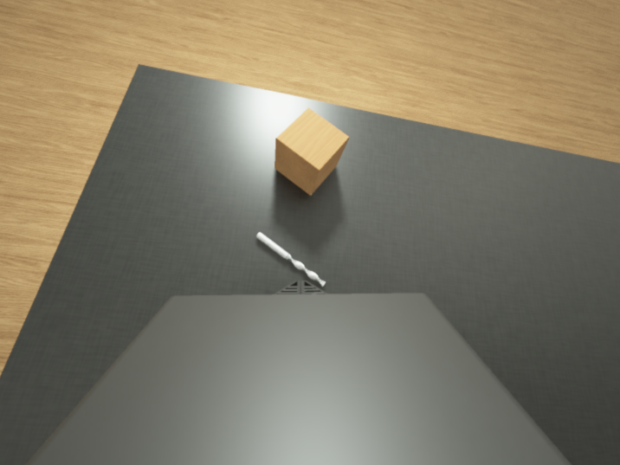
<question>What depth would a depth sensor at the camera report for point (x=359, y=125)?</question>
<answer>Around 25.9 centimetres.</answer>
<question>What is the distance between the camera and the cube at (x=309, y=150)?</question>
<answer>Around 18.9 centimetres.</answer>
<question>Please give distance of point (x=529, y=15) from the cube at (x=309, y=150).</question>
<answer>Around 236.9 centimetres.</answer>
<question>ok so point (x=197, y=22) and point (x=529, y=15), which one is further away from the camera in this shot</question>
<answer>Point (x=529, y=15).</answer>
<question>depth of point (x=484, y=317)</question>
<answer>Around 21.4 centimetres.</answer>
